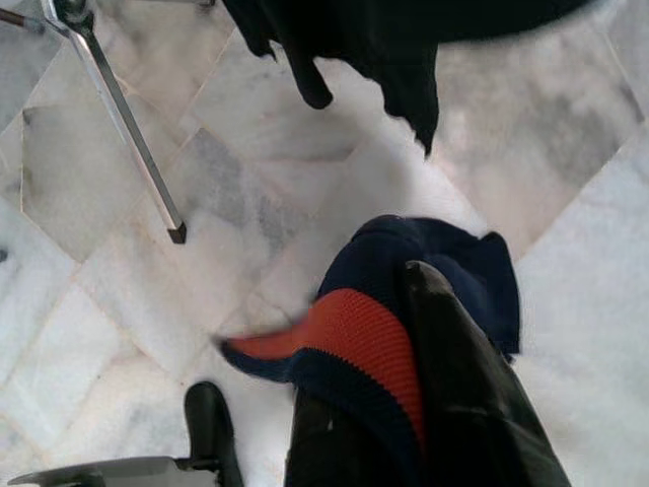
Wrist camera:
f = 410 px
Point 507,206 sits 66.2 cm from the camera.
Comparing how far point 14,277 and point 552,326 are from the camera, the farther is point 14,277.
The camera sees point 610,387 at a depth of 62.0 cm.
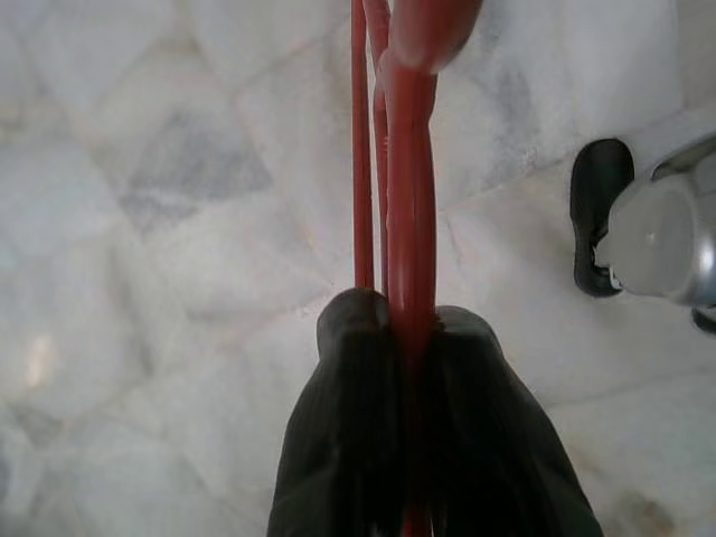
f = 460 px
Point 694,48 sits 52.9 cm from the camera.
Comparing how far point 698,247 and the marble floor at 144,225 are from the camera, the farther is the marble floor at 144,225.
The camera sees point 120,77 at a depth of 69.1 cm.
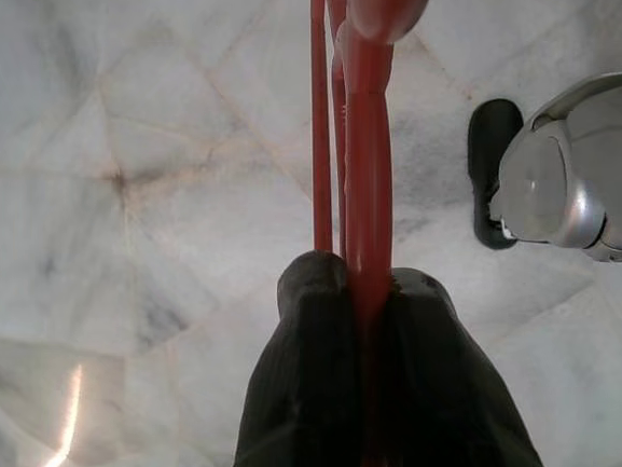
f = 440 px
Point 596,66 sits 54.3 cm from the camera.
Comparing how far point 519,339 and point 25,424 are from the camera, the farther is point 25,424.
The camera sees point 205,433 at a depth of 80.4 cm.
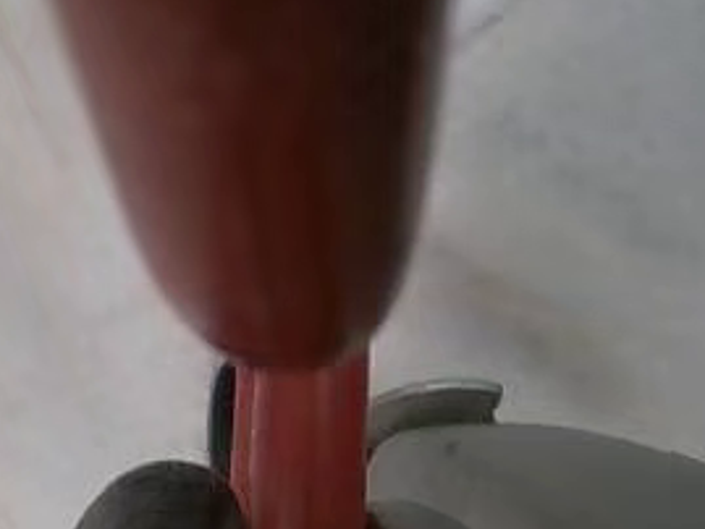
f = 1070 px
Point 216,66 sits 8.7 cm from the camera.
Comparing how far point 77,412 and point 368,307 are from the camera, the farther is point 77,412.
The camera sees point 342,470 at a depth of 7.4 cm.
